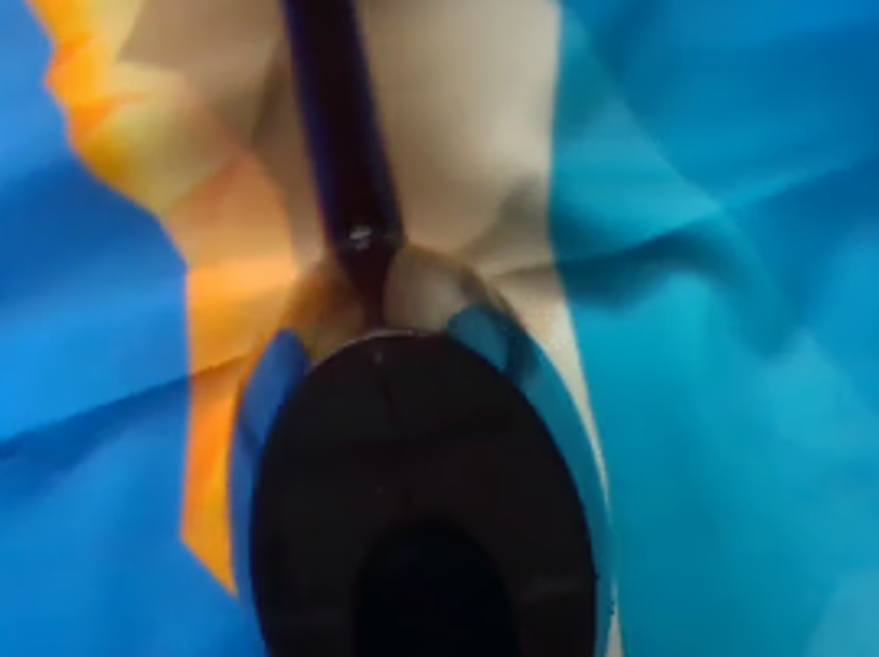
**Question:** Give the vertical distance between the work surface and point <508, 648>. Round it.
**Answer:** Approx. 13cm.

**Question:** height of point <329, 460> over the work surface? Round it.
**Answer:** Approx. 15cm.

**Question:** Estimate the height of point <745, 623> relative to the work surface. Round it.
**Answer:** Approx. 0cm.

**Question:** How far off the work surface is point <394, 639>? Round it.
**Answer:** Approx. 13cm.

